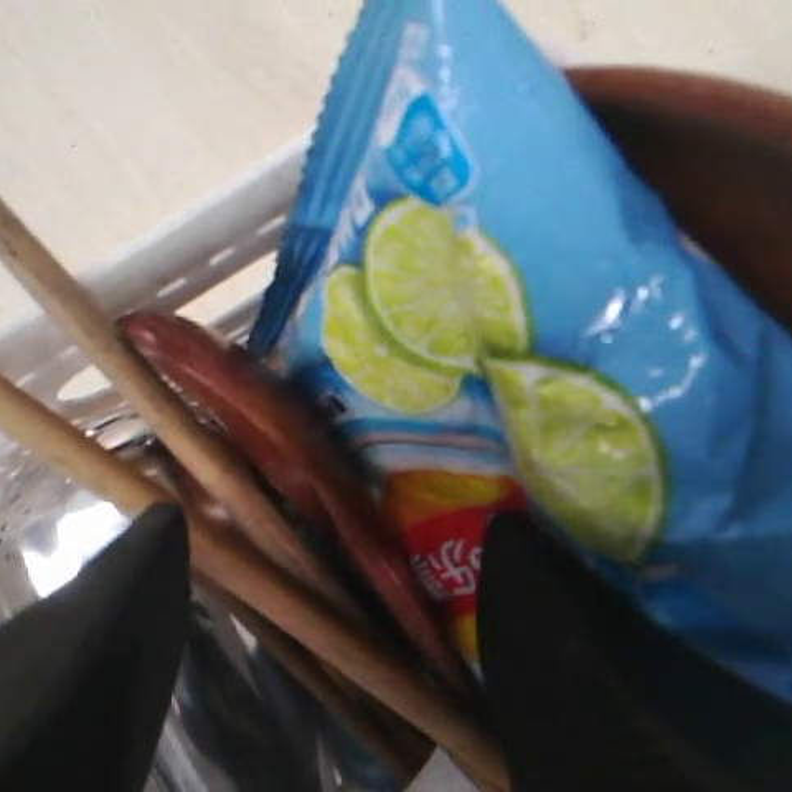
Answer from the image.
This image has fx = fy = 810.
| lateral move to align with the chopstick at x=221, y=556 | left: 1.4 cm |
